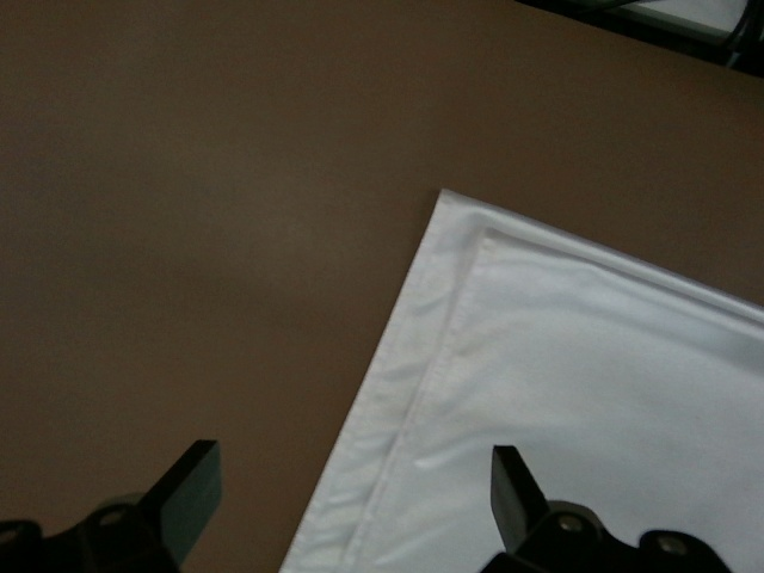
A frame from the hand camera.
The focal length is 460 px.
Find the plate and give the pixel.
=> I'd need a view that shows the plate, and this one doesn't.
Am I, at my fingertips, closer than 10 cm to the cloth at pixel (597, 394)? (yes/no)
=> no
